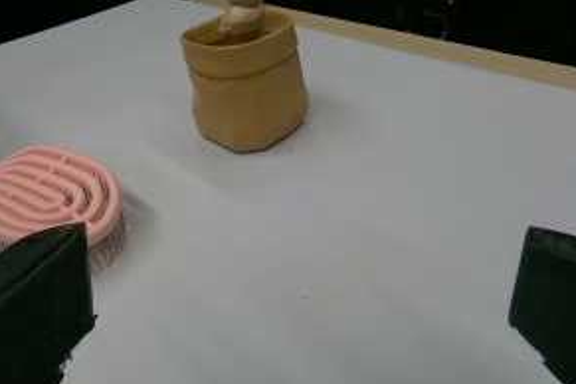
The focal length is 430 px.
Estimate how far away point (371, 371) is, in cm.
17.7
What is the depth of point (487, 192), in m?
0.251
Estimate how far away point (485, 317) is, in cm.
19.0
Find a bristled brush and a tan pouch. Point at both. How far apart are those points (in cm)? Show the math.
Bristled brush: at (48, 189), depth ≈ 23.9 cm
Tan pouch: at (244, 68), depth ≈ 26.4 cm
Offset across the image ≈ 13.2 cm
Depth offset = 26.4 − 23.9 = 2.5 cm
Distance = √(offset across the image² + depth offset²) = √(13.2² + 2.5²) = 13.4 cm
